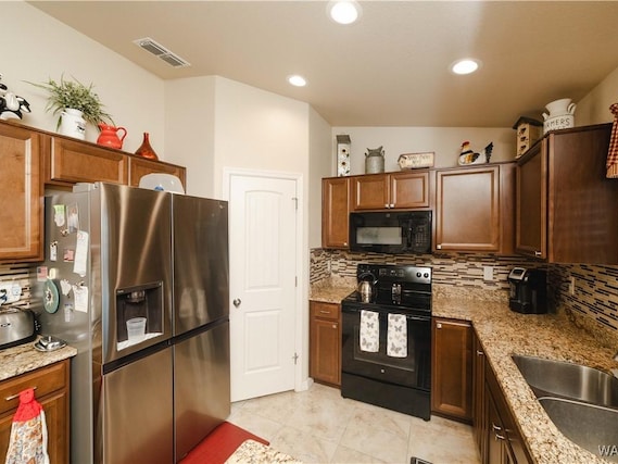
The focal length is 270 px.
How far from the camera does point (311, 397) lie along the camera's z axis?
2.51 metres

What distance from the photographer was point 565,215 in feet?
5.10

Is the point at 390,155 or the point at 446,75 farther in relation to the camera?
the point at 390,155

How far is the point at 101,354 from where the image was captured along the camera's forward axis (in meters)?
1.39

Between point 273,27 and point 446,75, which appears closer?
point 273,27

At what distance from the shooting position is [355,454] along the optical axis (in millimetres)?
1873

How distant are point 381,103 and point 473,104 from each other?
78cm

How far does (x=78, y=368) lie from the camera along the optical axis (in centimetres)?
144

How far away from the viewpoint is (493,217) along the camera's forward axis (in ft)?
7.77

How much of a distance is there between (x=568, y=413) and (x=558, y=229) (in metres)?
0.97

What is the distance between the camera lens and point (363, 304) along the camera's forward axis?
2.44 meters

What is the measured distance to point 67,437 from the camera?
1427 mm

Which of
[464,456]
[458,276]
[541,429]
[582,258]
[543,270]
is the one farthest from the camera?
[458,276]

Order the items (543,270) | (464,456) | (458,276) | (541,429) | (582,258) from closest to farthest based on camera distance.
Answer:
(541,429), (582,258), (464,456), (543,270), (458,276)

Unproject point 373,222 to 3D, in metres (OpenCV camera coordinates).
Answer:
(0.64, -0.10, 2.75)

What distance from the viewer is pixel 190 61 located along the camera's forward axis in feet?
6.85

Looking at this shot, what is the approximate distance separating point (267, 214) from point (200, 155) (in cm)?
75

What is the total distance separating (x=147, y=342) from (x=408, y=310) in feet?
6.19

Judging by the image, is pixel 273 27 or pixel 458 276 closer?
pixel 273 27

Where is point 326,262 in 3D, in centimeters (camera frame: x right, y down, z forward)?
(21, 36, 323)

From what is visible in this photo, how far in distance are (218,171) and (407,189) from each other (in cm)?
175

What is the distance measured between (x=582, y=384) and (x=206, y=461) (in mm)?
2203

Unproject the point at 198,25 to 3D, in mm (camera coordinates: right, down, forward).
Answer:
(-665, -1240, 1659)
